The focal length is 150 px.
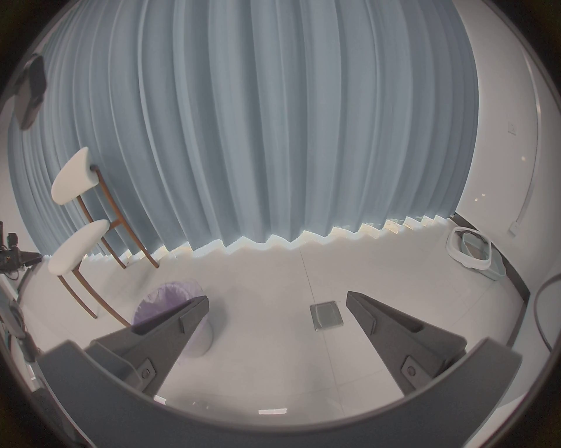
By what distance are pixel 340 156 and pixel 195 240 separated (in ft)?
3.019

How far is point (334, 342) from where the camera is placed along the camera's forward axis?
43.8cm

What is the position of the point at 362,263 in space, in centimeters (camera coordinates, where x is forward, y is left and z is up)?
(70.2, -42.0, -20.3)

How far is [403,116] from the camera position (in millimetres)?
472

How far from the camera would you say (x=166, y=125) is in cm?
50.0

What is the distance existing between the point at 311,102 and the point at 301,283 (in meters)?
0.784

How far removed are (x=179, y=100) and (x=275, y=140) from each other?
461 millimetres

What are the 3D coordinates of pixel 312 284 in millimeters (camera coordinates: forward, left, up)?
(663, -150, -280)

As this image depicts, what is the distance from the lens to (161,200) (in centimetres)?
72.9

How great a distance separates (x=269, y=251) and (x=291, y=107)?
73.4 centimetres

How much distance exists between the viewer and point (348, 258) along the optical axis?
29.39 inches

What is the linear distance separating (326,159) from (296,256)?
0.523m

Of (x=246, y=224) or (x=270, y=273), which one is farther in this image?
(x=246, y=224)

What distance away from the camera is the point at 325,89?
45.6cm

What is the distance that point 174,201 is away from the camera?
0.684 m

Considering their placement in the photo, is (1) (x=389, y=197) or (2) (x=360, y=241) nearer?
(1) (x=389, y=197)

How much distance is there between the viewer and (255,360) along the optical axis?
0.413m

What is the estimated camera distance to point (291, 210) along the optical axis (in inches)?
30.42

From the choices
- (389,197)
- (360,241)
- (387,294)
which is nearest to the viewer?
(387,294)

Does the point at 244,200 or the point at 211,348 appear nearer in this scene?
the point at 211,348

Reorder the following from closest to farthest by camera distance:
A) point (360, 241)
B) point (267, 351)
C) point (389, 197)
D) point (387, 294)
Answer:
point (267, 351)
point (387, 294)
point (389, 197)
point (360, 241)

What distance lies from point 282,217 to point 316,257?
0.930 ft

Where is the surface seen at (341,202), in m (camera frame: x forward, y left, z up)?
(0.772, -0.327, 0.114)
